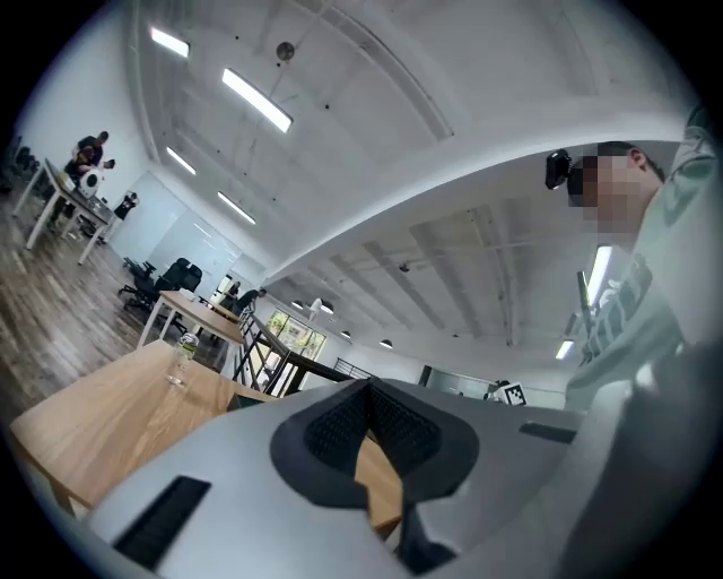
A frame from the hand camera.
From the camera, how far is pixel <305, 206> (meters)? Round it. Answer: 3.74
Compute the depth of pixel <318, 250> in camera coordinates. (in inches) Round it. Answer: 85
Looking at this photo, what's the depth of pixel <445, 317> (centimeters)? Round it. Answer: 554
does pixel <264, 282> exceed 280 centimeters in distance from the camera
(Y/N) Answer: Y
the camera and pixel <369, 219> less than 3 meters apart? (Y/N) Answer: Y
